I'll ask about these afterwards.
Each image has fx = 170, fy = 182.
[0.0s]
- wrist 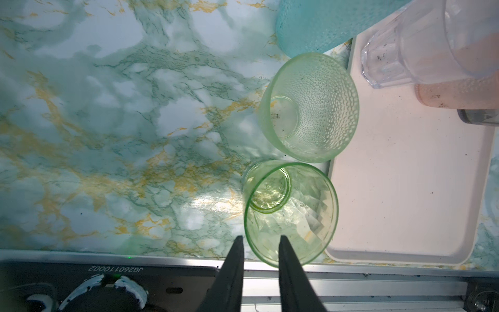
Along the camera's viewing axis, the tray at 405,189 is 25 centimeters out.
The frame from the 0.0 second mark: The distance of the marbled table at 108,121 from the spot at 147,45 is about 8 centimeters.
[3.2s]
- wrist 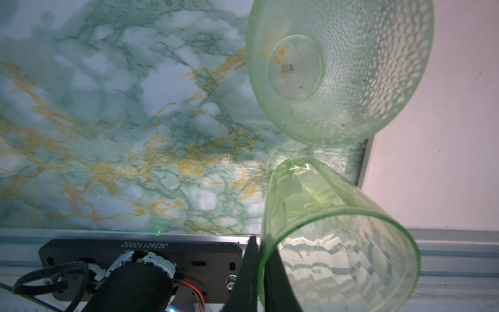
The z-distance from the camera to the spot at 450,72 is 15 centimeters.
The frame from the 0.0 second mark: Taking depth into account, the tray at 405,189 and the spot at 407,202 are 2 centimeters apart.
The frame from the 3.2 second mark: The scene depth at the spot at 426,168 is 17 centimeters.
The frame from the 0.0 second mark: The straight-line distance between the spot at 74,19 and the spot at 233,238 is 25 centimeters.
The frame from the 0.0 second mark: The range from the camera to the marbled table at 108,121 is 16 centimeters.
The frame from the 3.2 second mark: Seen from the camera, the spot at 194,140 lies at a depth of 16 centimeters.
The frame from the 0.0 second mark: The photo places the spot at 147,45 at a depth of 17 centimeters.
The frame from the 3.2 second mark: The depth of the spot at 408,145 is 16 centimeters.
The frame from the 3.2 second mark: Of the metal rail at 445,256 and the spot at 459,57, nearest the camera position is the spot at 459,57.
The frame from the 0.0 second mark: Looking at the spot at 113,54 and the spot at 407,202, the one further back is the spot at 407,202.
